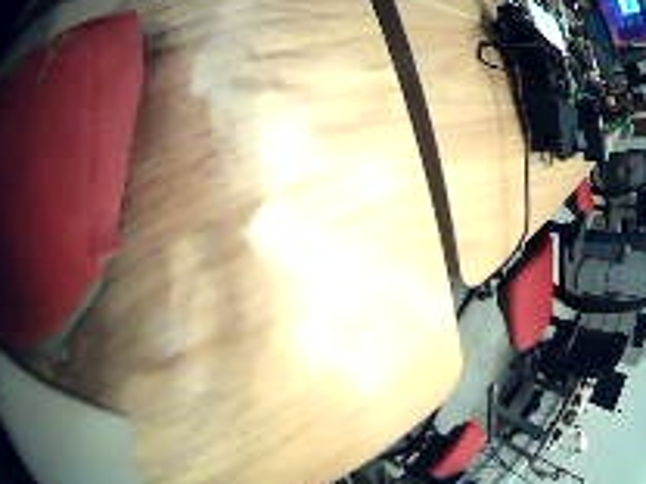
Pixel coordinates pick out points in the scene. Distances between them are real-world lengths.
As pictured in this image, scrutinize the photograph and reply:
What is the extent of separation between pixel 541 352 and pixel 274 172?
2790 mm

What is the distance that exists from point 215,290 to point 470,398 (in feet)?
7.30

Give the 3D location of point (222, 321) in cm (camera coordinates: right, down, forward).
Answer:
(-4.0, 3.0, 8.7)

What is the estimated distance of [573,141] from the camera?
0.552 feet

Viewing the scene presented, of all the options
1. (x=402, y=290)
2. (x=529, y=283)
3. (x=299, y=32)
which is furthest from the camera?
(x=529, y=283)

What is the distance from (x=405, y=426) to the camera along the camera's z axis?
0.437ft

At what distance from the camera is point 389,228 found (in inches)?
4.08

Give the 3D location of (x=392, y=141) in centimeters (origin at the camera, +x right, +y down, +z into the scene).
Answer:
(3.0, -4.6, 9.7)

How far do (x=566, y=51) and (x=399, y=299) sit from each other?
75.6 centimetres

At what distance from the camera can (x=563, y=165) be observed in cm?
26.2

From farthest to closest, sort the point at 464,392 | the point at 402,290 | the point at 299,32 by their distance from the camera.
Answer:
the point at 464,392 > the point at 402,290 > the point at 299,32

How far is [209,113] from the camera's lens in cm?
7.4

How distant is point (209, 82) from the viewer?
2.80 inches

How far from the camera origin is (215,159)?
0.08 m

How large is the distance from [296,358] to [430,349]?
3.26 inches

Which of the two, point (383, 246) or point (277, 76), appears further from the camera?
point (383, 246)

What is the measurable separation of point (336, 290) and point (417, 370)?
0.270ft

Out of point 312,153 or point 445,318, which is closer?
point 312,153

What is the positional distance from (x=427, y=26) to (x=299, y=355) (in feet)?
0.84

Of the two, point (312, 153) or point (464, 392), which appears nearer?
point (312, 153)

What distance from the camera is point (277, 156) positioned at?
8.4 centimetres

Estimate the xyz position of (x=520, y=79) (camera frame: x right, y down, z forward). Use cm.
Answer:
(19.6, -17.5, 14.9)

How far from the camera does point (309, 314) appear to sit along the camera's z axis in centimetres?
9.7
